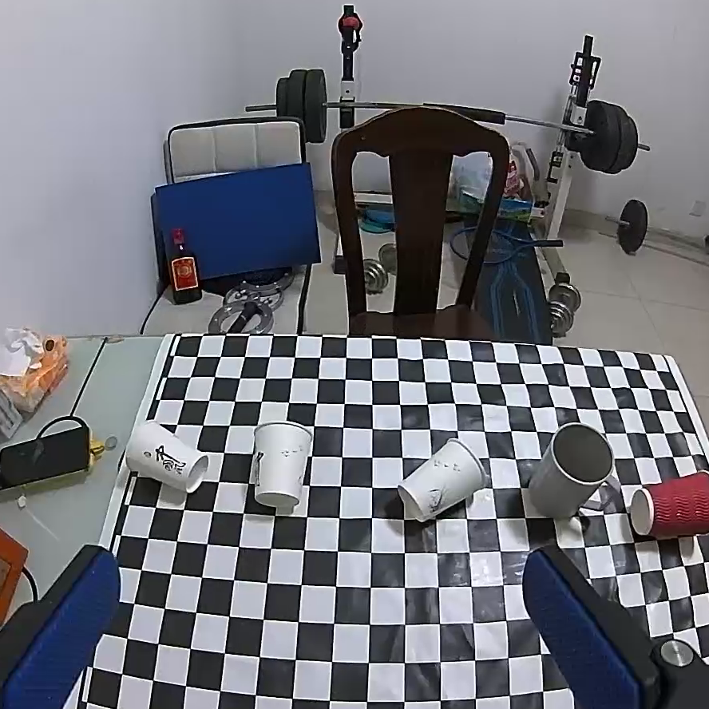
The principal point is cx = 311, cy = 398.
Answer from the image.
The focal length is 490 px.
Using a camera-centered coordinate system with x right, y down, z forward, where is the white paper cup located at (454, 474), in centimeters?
(15.0, 7.7, 52.5)
